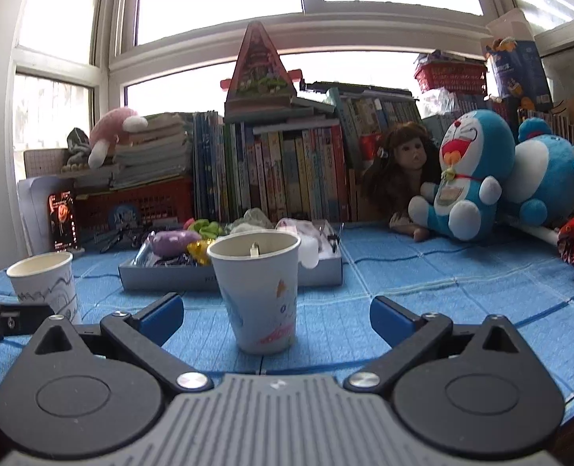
Input: Which is farther from the spot the photo was taken from, the spot at pixel (523, 235) or the spot at pixel (337, 312)?
[a] the spot at pixel (523, 235)
[b] the spot at pixel (337, 312)
Output: [a]
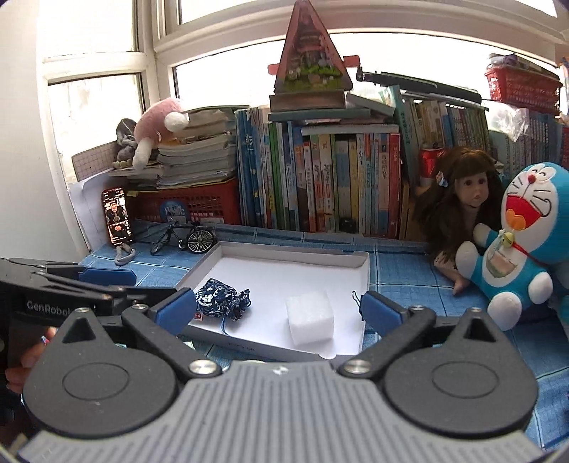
Input: Which is farther from the spot the photo was taken from, the spot at pixel (414, 168) or the spot at pixel (140, 133)?
[a] the spot at pixel (414, 168)
[b] the spot at pixel (140, 133)
Output: [b]
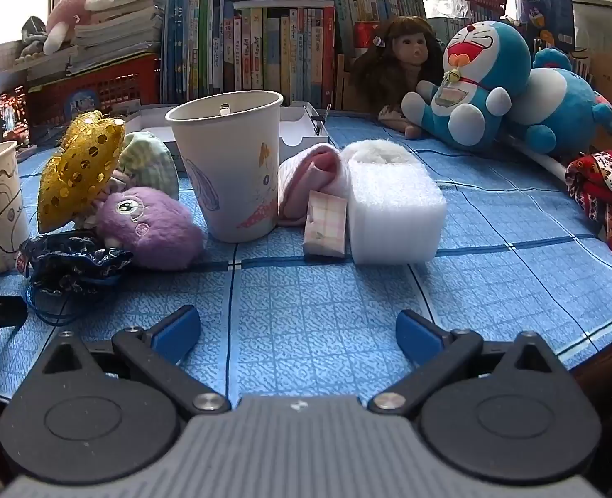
Input: Which is farther from the spot the photo was taken from, the spot at pixel (119, 178) or the spot at pixel (380, 75)?
[a] the spot at pixel (119, 178)
[b] the spot at pixel (380, 75)
Output: [b]
